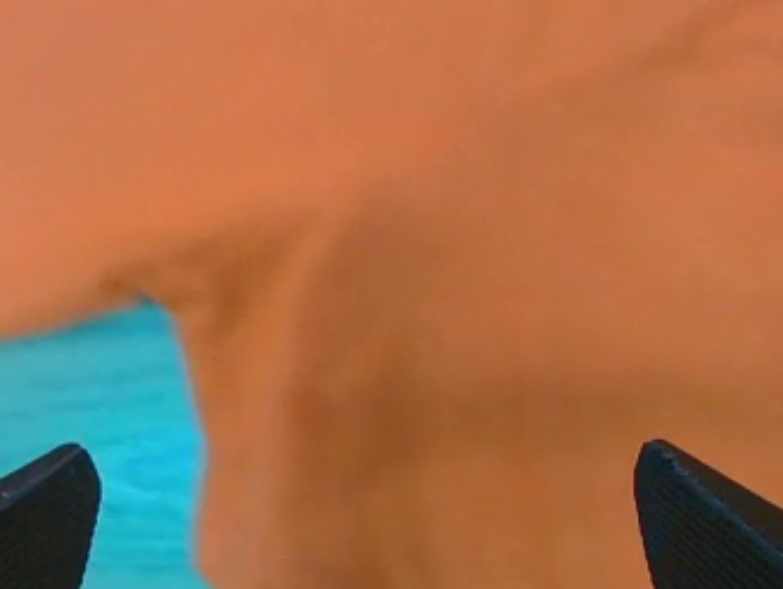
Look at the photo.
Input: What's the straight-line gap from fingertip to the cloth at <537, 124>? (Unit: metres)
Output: approx. 0.104 m
